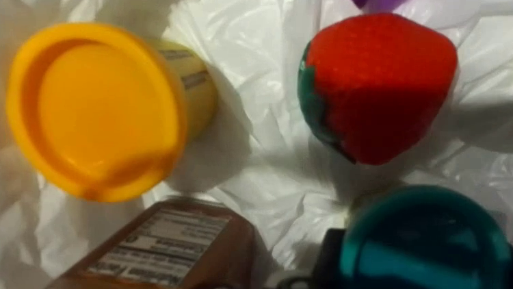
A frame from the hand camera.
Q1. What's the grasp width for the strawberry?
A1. ~4.4 cm

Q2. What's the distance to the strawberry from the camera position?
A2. ~14.3 cm

